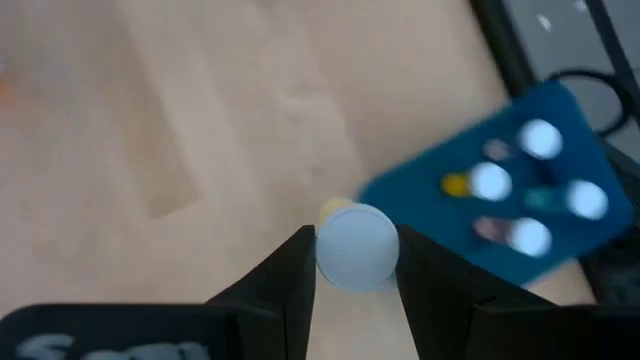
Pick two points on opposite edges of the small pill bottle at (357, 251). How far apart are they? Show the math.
Real size: about 2.7 cm
Edge pixels: (357, 203), (357, 291)
Apparent size = 291 - 203 = 88 px
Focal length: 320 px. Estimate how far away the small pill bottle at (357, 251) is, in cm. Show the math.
Depth = focal length * real size / apparent size = 320 * 2.7 / 88 = 9.8 cm
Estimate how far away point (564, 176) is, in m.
0.281
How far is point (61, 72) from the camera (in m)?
0.270
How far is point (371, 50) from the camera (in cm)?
29.9
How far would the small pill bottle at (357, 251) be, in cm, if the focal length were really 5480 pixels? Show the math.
Depth = focal length * real size / apparent size = 5480 * 2.7 / 88 = 168.1 cm
